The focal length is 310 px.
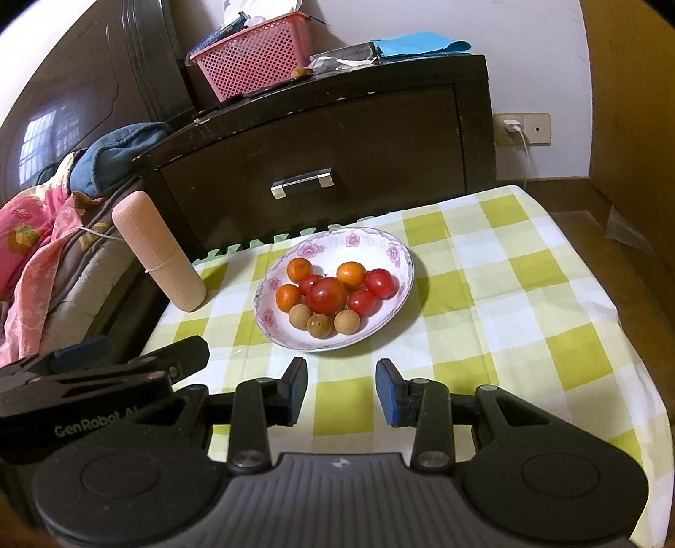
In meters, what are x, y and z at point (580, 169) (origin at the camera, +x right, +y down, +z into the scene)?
(0.706, -0.364, 0.666)

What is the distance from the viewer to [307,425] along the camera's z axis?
264 mm

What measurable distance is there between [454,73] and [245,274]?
0.393m

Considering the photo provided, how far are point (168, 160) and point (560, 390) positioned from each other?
569 mm

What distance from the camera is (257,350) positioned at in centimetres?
34.4

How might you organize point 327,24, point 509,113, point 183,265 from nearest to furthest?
point 183,265
point 327,24
point 509,113

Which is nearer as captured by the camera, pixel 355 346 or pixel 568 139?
pixel 355 346

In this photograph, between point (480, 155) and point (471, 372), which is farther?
point (480, 155)

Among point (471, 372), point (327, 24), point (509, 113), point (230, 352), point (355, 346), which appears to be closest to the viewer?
point (471, 372)

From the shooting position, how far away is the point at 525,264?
30.3 cm

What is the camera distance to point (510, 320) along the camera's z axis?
270 mm

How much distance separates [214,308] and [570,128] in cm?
95.1

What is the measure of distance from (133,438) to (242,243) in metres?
0.484

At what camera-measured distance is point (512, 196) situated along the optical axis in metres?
0.373

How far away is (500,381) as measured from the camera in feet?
0.774

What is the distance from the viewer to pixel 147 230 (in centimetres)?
32.9

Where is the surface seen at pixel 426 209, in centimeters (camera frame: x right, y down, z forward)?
(12.2, -11.7, 41.6)

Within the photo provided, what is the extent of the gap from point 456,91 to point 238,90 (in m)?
0.447

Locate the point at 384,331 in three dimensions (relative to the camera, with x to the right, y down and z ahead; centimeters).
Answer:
(4.5, 3.8, 31.2)

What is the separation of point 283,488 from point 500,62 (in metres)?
0.866

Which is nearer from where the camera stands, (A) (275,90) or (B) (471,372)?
(B) (471,372)

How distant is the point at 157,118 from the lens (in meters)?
0.576

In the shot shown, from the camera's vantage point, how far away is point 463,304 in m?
0.303
